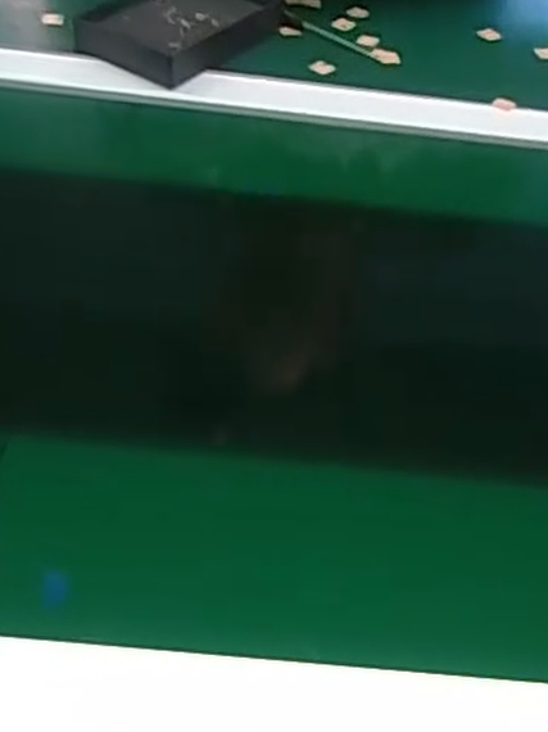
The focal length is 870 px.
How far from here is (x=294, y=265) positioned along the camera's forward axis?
1112 millimetres

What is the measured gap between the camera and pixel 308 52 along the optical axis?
682 mm

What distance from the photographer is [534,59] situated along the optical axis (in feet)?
2.334

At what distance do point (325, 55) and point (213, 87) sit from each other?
100 mm

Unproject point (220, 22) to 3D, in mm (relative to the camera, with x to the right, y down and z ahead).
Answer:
(-38, -256, 677)

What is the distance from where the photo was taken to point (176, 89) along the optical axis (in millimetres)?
628

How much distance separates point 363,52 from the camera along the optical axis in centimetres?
68.6

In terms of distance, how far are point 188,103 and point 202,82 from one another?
0.080 feet

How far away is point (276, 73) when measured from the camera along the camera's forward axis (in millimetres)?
660

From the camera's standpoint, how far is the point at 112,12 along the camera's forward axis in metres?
0.664

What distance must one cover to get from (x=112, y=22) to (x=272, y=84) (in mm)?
123

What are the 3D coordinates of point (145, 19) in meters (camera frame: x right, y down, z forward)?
(-0.092, -0.253, 0.668)

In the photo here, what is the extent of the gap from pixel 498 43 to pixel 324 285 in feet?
1.475

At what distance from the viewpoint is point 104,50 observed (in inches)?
25.74

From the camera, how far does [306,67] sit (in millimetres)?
667

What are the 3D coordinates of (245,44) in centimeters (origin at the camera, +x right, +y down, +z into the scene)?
(-1.9, -24.3, 68.1)
